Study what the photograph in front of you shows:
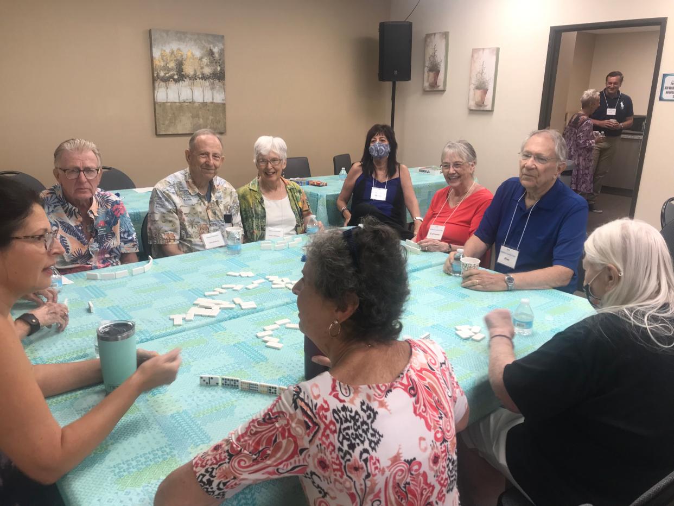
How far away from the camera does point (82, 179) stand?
2.44 meters

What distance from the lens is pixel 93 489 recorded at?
1.03m

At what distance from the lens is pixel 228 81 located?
20.3 feet

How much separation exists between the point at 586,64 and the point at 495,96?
14.8 feet

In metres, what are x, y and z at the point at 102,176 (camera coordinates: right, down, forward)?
(-2.12, -0.69, 4.52)

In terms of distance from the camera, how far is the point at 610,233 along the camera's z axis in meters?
1.42

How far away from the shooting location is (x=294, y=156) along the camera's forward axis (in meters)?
7.05

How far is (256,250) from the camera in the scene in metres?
2.79

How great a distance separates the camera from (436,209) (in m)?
3.47

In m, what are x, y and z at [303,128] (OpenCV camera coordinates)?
(-0.47, -1.74, 7.03)

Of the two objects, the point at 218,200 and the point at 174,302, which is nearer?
the point at 174,302

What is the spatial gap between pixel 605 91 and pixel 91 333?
8.27m

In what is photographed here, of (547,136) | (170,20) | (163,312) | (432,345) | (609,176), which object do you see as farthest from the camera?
(609,176)

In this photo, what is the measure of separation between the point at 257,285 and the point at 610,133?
782 cm

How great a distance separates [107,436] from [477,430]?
3.96 feet

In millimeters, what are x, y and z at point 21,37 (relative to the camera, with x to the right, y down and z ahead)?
(-3009, -2060, 4773)

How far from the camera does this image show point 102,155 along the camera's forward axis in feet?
17.7

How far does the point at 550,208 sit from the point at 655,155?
3631 millimetres

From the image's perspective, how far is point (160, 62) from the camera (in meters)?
5.58

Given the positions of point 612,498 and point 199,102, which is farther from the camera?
point 199,102

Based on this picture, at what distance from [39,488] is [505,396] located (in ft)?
4.17

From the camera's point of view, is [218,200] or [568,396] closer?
[568,396]

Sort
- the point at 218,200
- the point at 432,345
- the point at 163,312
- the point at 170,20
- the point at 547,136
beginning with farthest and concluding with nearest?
the point at 170,20 > the point at 218,200 > the point at 547,136 > the point at 163,312 > the point at 432,345
